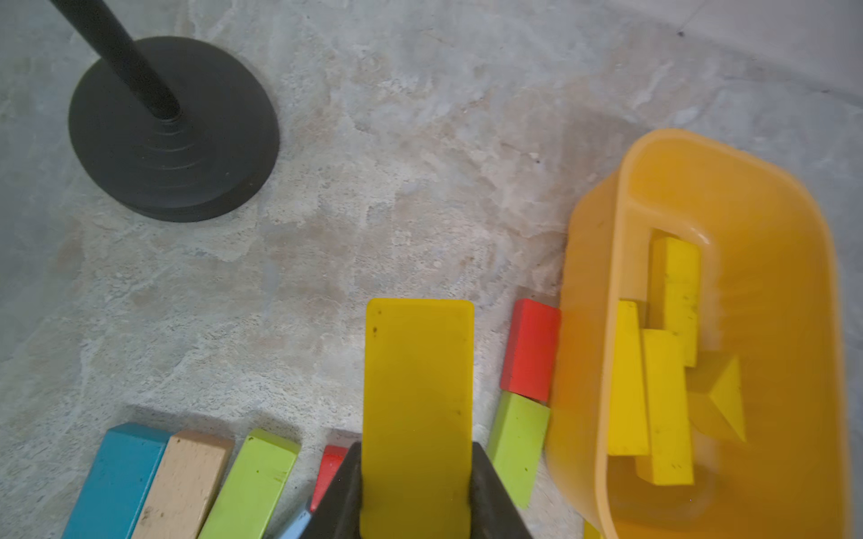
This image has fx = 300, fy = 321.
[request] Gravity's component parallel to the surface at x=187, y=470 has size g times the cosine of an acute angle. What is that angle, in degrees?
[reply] 87
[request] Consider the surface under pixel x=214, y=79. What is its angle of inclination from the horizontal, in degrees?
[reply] 5
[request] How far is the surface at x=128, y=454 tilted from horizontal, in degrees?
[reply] 2
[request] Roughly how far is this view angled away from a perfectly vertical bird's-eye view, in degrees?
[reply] 17
